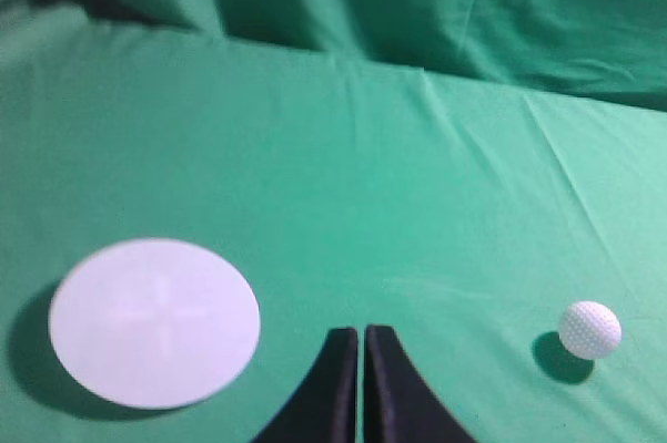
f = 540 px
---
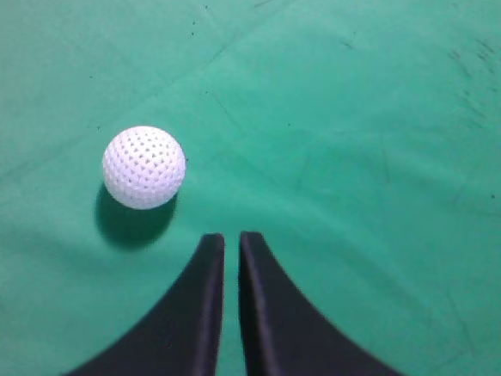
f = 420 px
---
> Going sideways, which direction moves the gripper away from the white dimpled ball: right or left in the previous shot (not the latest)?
left
